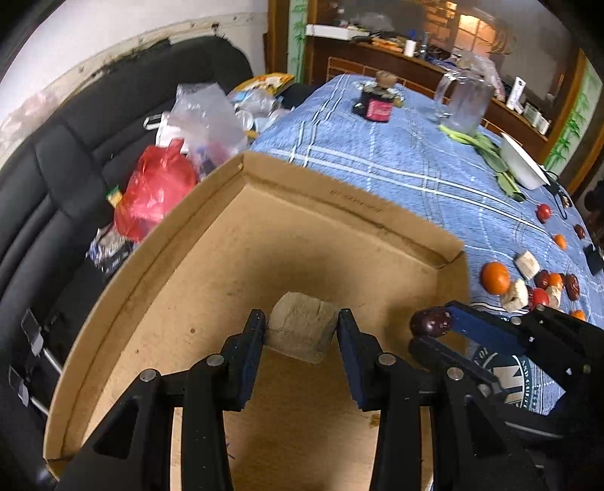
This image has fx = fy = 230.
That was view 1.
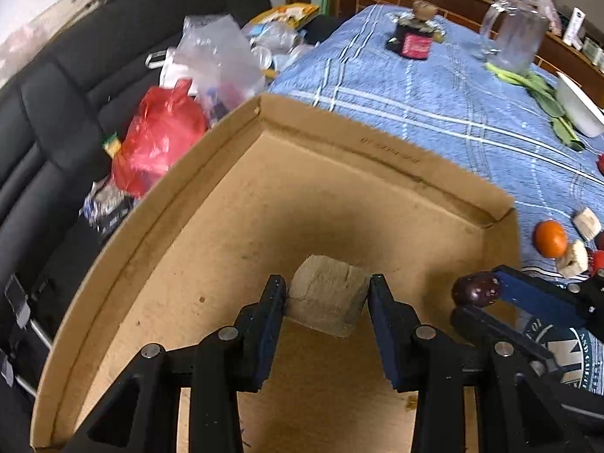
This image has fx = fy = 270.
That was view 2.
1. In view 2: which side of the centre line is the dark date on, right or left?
right
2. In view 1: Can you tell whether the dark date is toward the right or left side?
right
